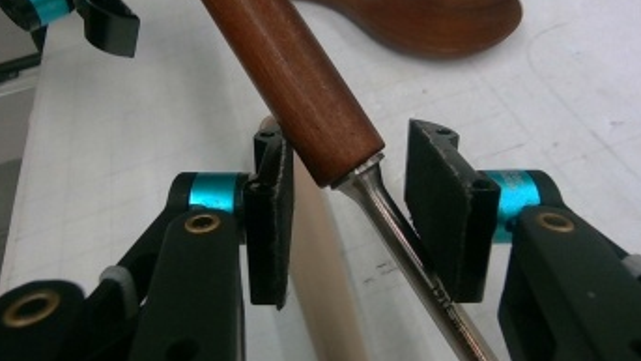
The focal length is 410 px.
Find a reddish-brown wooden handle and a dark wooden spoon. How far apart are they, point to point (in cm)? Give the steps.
Reddish-brown wooden handle: pixel (331, 133), depth ≈ 9.1 cm
Dark wooden spoon: pixel (438, 12), depth ≈ 23.9 cm
Offset in the image plane ≈ 10.3 cm
Depth offset = 23.9 - 9.1 = 14.8 cm
Total distance = √(offset in the image plane² + depth offset²) = √(10.3² + 14.8²) = 18.0 cm
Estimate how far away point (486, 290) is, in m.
0.145
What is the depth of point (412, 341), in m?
0.144
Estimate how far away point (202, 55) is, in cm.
25.7
